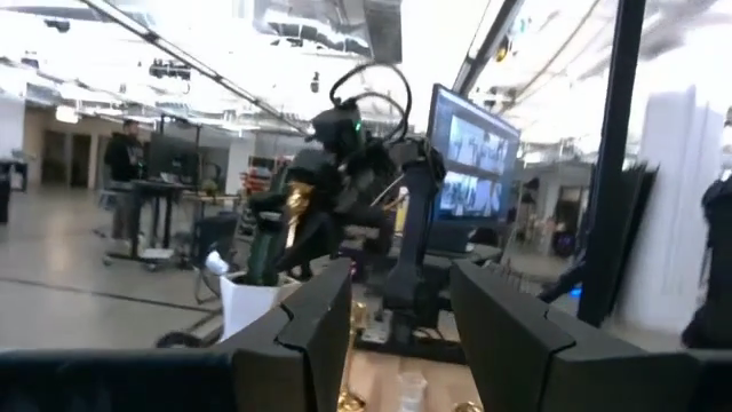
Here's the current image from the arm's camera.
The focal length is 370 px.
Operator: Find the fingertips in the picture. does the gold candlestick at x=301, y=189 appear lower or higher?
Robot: Higher.
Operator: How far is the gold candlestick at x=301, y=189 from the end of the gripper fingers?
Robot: 31.9 cm.
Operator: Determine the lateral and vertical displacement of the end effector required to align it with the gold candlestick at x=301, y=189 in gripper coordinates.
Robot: 8.7 cm to the left / 6.5 cm down.
